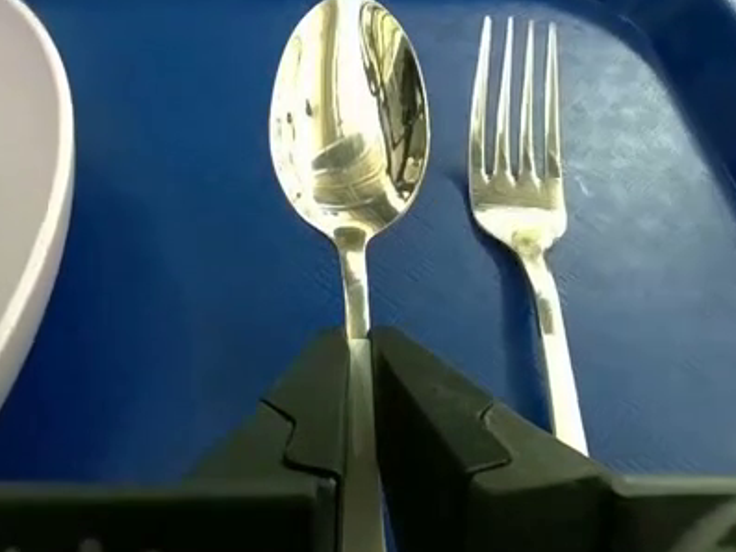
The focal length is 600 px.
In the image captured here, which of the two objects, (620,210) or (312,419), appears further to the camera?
(620,210)

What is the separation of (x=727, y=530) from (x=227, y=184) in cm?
14.2

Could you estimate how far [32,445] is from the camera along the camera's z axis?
11.5 cm

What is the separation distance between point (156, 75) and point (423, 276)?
0.110 meters

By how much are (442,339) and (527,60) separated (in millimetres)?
109

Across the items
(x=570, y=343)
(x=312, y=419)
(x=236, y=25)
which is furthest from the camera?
(x=236, y=25)

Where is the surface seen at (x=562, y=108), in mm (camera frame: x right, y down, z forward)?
(58, -51, 187)

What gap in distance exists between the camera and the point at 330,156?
0.392 ft

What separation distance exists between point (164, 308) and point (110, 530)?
10.8 centimetres

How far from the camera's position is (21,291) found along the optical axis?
91mm

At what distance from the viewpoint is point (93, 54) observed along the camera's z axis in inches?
7.43

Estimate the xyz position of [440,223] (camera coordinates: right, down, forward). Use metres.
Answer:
(0.018, -0.014, 0.158)

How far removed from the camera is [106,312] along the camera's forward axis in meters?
0.134

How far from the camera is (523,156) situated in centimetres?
17.1

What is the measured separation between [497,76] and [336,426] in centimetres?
15.3

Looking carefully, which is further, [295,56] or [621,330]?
[621,330]

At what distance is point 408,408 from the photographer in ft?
0.263

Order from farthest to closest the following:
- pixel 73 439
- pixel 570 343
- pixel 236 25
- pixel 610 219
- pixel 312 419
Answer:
pixel 236 25 > pixel 610 219 > pixel 570 343 > pixel 73 439 > pixel 312 419

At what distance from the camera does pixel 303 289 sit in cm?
14.3

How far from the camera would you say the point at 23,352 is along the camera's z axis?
9.5cm

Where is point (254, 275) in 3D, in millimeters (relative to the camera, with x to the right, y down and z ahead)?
(-28, 0, 144)

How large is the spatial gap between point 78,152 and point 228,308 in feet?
0.227
